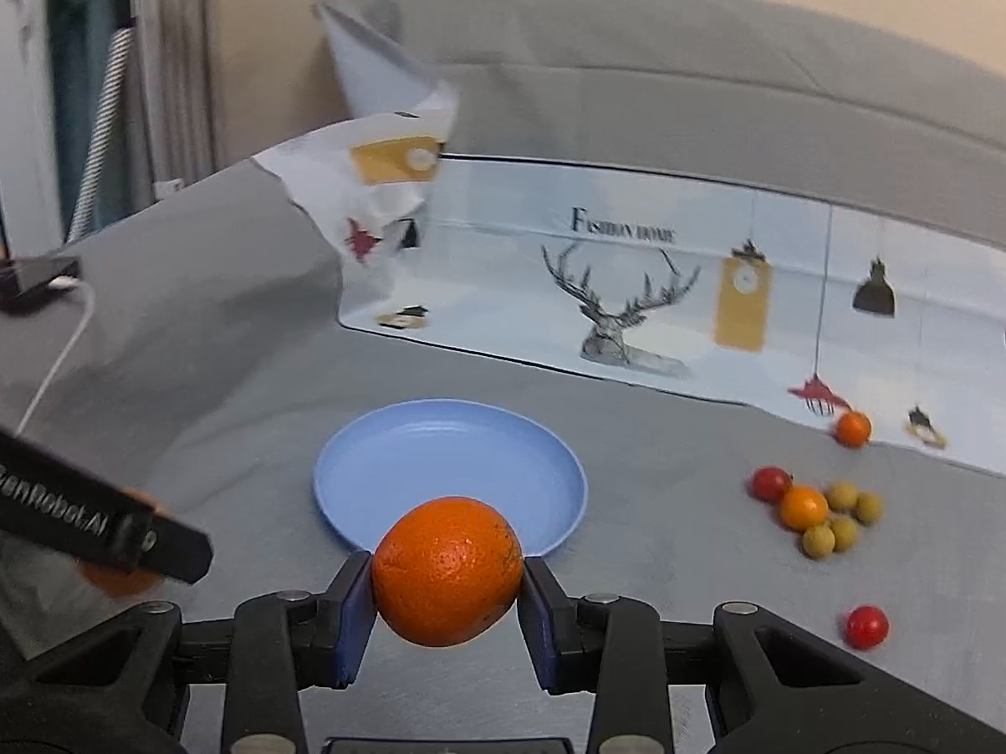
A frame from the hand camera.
- What is the distance between the small red fruit at (x=768, y=484) and the orange at (x=447, y=567), measured point to point? No need to be exact. Tell me briefly.
- Roughly 17 in in a straight line.
- between the orange at (x=447, y=567) and the round light-blue plastic plate which is further from camera
Tell me briefly.
- The round light-blue plastic plate is the farther one.
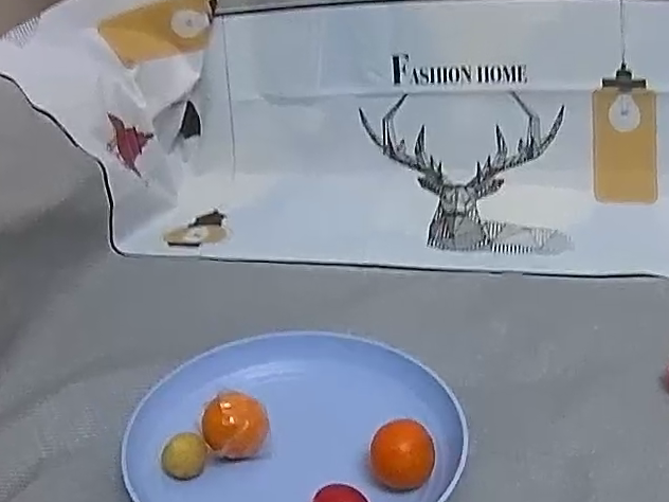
- What is the distance between the blue plate at (x=326, y=389) and the orange at (x=402, y=451), measured point to point? No need to be exact. Tell me briefly.
- Roughly 4 in in a straight line.
- between the orange at (x=402, y=451) and the blue plate which is further from camera
Tell me briefly.
- The blue plate is the farther one.
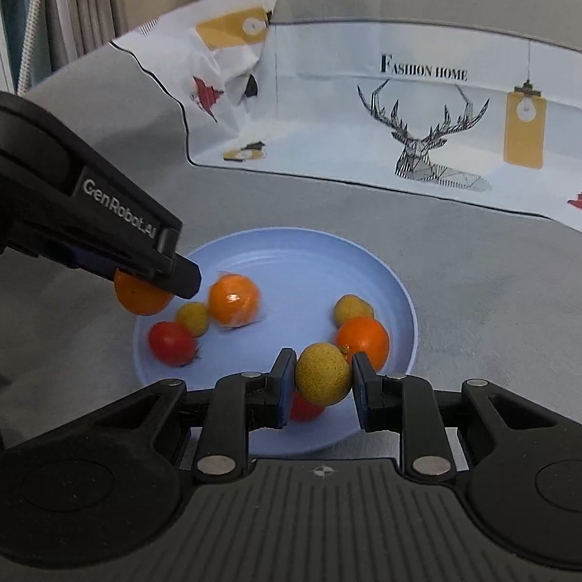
- What is the distance between the plate at (x=302, y=269) and the small yellow fruit at (x=194, y=316), measured point to point? No need to be exact. Tell me briefly.
- Roughly 4 in in a straight line.
- between the small yellow fruit at (x=194, y=316) and the plate which is further from camera
Tell me briefly.
- The plate is the farther one.
